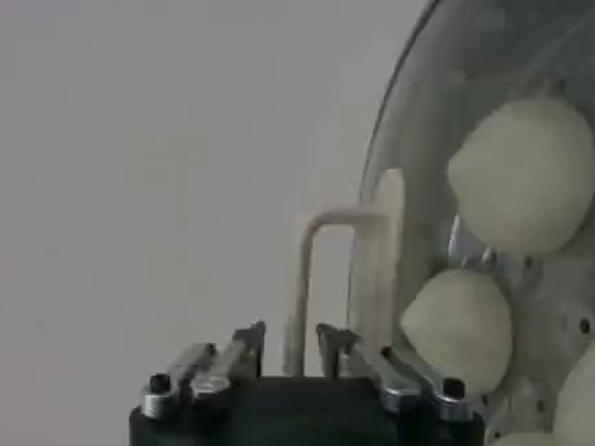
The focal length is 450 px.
In camera coordinates, the point at [153, 286] has a depth of 50.6 cm.
Looking through the camera, the point at [232, 323] is about 51.9 cm away.
In the real scene, the point at [25, 166] and the point at [594, 362] are separated by 53.5 cm, point to point.
The distance from the point at [232, 323] to the point at [306, 35] is 34.1 cm.
The 3D distance between the point at [84, 414] and the point at [164, 69] comes to 40.6 cm.
Relative to the camera, the point at [164, 69] sits at a depth of 49.5 cm.
The point at [84, 414] sits 50.2 cm from the camera.
